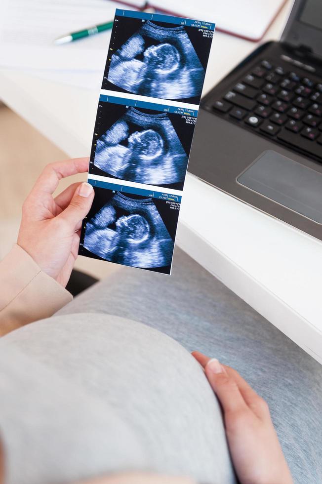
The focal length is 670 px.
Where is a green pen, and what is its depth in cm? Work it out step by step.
Position in the image: (84, 33)
Opposite edges: (54, 42), (112, 23)
Span in the image = sqrt((112 - 54)^2 + (42 - 23)^2) = 61 px
Physical span: about 8.9 cm
Depth = focal length * physical span / span in the image = 670 * 8.9 / 61 = 97.8 cm
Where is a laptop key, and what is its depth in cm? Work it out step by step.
Position in the image: (240, 100)
Opposite edges: (225, 94), (254, 106)
Span in the image = sqrt((254 - 225)^2 + (106 - 94)^2) = 31 px
Physical span: about 4.0 cm
Depth = focal length * physical span / span in the image = 670 * 4.0 / 31 = 86.5 cm
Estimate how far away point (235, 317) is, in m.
0.870
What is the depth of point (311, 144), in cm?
81.6
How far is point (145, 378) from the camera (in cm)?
56.7
